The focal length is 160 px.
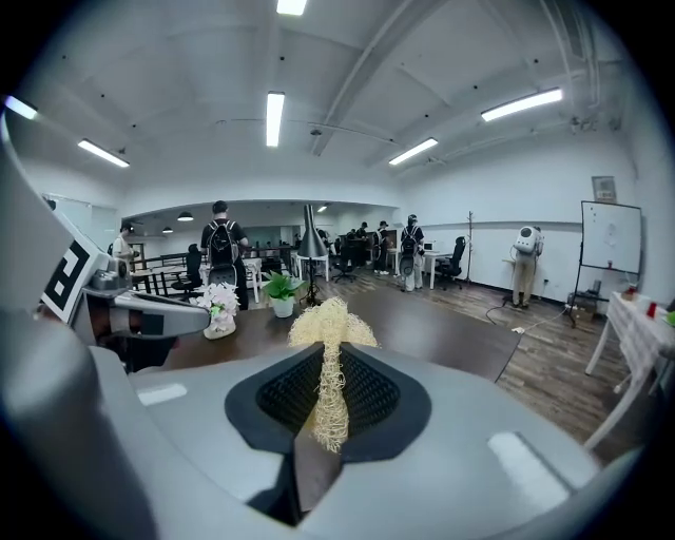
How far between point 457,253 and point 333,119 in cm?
358.1

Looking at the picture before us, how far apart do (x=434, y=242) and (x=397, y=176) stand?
7.944 ft

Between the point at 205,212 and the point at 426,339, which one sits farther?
the point at 205,212

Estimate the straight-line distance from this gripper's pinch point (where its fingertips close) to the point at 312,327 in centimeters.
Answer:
1.7

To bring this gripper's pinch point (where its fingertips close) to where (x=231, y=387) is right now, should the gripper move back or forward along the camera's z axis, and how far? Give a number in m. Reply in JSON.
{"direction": "back", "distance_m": 0.059}

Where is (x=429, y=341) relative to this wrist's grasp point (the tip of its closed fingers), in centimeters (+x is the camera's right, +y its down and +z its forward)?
(30.8, 18.2, 33.4)

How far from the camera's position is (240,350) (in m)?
0.428

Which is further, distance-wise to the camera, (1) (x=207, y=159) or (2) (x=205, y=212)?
(2) (x=205, y=212)

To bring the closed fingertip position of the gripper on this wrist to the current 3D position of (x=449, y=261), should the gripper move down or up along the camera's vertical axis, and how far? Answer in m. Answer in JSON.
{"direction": "up", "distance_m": 0.195}

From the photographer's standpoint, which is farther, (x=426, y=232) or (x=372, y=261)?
(x=372, y=261)

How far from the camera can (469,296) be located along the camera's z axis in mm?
2439

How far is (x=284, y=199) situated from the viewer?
11.792 ft

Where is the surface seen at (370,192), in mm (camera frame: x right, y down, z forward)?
(1009, -2150, 4265)

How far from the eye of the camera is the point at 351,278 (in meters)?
3.951

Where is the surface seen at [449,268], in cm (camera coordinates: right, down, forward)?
(242.5, 1.7, 296.8)

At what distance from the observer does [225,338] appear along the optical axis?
487 mm

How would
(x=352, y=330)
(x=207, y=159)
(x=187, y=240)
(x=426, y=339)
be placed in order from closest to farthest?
(x=352, y=330), (x=426, y=339), (x=207, y=159), (x=187, y=240)

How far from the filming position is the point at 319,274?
14.999 feet

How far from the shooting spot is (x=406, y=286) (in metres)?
3.033

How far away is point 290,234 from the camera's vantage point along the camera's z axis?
4.722 meters

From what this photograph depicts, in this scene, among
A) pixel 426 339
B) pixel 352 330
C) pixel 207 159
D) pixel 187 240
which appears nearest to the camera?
pixel 352 330

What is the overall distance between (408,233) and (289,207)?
3.426 metres

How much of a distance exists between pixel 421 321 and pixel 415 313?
0.073m

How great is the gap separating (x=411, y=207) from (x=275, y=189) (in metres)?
3.724

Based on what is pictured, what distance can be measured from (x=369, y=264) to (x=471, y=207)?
3129 millimetres

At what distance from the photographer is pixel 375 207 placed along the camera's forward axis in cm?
496.0

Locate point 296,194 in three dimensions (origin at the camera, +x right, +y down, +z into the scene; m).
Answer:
(-0.943, -1.794, 3.667)
